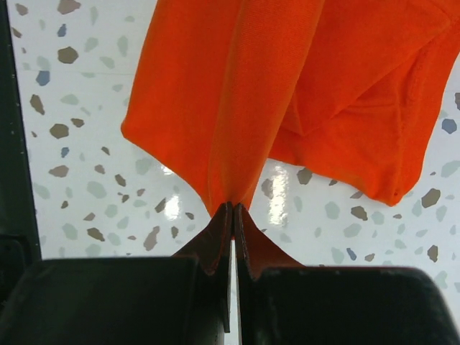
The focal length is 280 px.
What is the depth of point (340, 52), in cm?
23.6
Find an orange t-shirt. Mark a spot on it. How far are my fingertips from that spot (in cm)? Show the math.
Where the fingertips would meet: at (233, 211), depth ≈ 14.9 cm
Orange t-shirt: at (328, 86), depth ≈ 24.1 cm
Forward = object depth − fingertip depth = 24.1 − 14.9 = 9.2 cm
Right of the fingertips ≈ 8.0 cm
Down from the fingertips ≈ -9.5 cm
Total distance = √(forward² + right² + down²) = √(9.2² + 8.0² + (-9.5)²) = 15.5 cm
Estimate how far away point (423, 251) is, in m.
0.292
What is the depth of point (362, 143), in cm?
25.5
